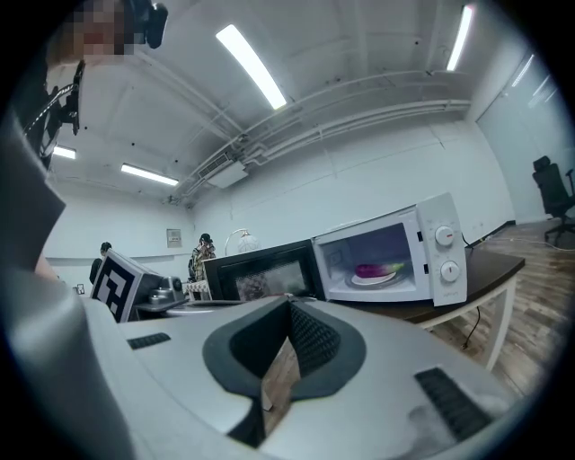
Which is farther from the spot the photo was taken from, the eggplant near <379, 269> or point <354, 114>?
point <354, 114>

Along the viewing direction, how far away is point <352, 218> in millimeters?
2193 mm

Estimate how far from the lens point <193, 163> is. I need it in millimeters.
2708 mm

